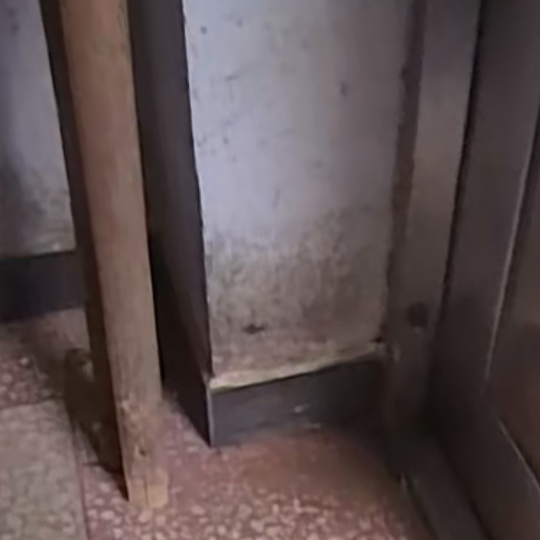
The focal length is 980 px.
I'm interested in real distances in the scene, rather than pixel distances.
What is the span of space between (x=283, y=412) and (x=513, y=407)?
0.298 meters

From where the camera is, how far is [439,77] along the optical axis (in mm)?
935

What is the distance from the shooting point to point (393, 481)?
1094mm

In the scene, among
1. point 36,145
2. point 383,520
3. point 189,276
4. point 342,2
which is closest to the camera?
point 342,2

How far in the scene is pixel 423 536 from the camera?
1.018 m

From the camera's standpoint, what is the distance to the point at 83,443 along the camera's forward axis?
111.6 centimetres

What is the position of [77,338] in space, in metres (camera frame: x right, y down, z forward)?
(-0.260, 0.092, 1.314)

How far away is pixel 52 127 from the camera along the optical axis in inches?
44.57

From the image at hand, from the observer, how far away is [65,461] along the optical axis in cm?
110.6

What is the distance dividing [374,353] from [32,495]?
413 mm

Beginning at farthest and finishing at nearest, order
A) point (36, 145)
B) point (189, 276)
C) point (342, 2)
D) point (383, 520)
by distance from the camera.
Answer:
point (189, 276), point (36, 145), point (383, 520), point (342, 2)

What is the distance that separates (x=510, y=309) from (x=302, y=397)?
251 mm

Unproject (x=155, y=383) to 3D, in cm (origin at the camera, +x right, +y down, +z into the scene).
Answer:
(-11.5, 11.3, 97.7)

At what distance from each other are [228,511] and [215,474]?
51 millimetres

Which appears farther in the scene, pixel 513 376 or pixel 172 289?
pixel 172 289

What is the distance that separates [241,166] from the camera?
3.109 ft

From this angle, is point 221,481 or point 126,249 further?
point 221,481

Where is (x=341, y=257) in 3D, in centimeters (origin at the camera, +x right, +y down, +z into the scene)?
(7.4, -1.2, 104.5)

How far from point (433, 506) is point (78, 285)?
1.791ft

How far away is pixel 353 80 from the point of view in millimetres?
952

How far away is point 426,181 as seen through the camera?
1019mm

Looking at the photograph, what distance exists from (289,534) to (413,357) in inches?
9.75

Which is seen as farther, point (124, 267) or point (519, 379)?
point (519, 379)
